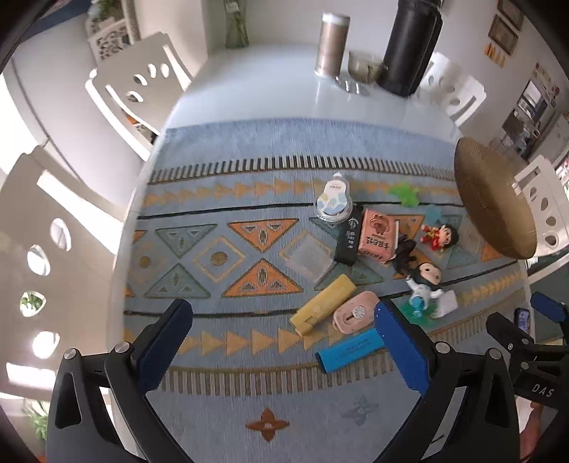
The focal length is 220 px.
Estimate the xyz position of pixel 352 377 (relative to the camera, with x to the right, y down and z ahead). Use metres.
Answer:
(0.074, 0.145, 0.186)

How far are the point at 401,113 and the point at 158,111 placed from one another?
2.101 ft

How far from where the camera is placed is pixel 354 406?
17.1cm

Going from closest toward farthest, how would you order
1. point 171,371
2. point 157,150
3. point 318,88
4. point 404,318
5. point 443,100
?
point 404,318 < point 171,371 < point 157,150 < point 318,88 < point 443,100

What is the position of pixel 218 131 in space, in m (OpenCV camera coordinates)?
(-0.107, -0.180, 0.328)

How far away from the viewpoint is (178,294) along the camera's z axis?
0.707 ft

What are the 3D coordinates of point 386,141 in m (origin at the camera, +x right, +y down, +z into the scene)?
(0.193, -0.179, 0.344)

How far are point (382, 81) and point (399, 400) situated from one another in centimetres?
70.2

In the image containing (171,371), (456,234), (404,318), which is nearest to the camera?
(404,318)

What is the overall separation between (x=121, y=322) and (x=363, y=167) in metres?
0.39

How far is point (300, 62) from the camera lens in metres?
0.51

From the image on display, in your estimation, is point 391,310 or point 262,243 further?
point 262,243

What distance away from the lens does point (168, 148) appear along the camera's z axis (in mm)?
308

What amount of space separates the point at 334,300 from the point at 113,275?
0.885 feet

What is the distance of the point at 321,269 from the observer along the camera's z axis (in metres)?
0.24

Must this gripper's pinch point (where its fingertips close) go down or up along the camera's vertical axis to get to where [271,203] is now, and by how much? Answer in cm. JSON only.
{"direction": "up", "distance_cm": 7.8}

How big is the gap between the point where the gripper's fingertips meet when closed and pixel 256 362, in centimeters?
11.0

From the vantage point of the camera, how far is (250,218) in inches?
10.25

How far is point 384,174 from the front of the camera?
305 mm

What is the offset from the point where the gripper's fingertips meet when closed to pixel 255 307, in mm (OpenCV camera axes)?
(-27, 37, 85)

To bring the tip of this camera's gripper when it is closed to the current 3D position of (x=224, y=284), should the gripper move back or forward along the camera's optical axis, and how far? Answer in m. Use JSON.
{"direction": "forward", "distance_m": 0.094}

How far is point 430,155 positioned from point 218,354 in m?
0.48

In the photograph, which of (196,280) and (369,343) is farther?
(196,280)

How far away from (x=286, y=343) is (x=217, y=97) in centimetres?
47.3

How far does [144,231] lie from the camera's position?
9.63 inches

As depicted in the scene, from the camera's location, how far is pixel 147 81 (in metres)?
0.40
